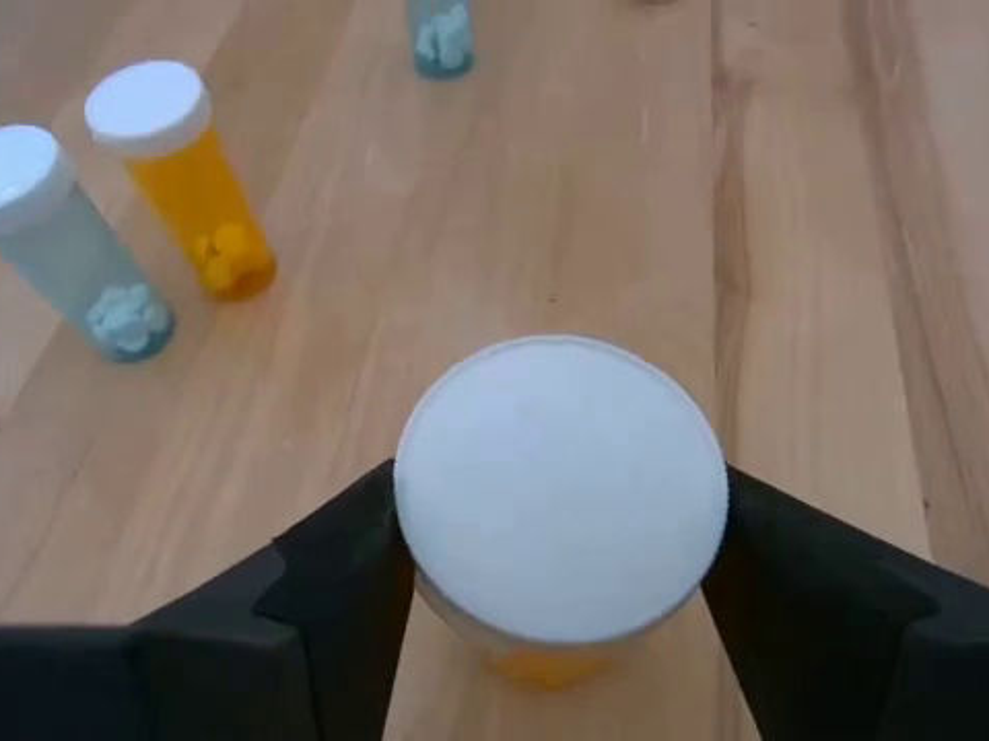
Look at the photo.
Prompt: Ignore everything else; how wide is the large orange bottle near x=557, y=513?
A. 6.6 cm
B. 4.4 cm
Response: B. 4.4 cm

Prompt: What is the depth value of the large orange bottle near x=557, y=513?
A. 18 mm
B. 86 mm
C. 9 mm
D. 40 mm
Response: B. 86 mm

